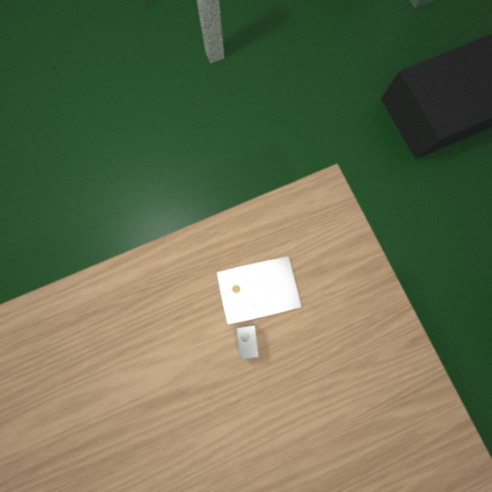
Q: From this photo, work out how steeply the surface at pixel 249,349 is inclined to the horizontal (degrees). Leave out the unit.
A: 0
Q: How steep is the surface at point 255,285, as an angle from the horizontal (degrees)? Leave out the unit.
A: 0
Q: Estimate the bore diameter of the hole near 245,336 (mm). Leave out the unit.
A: 19
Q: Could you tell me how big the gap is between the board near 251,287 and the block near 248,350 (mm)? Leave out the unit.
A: 8
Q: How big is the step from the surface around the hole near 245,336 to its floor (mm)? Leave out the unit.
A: 18
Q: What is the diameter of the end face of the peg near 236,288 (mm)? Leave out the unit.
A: 20
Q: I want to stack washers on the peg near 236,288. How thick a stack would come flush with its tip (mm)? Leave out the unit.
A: 19
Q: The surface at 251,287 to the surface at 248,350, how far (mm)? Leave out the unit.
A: 133
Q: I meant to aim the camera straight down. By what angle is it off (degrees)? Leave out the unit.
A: 10
